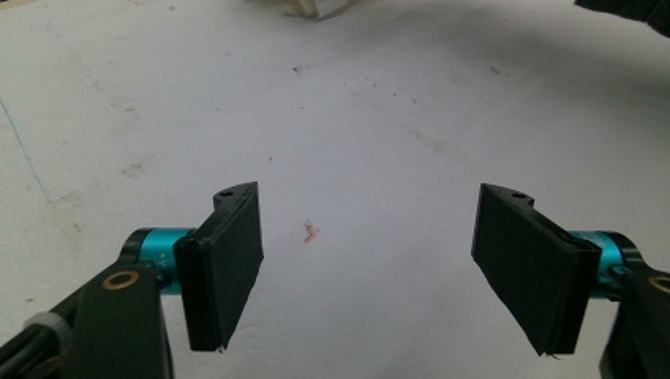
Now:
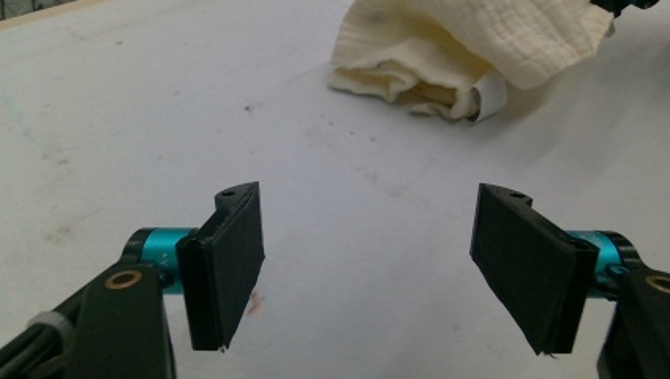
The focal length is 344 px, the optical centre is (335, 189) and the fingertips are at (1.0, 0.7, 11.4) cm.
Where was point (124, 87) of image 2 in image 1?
[178, 48]
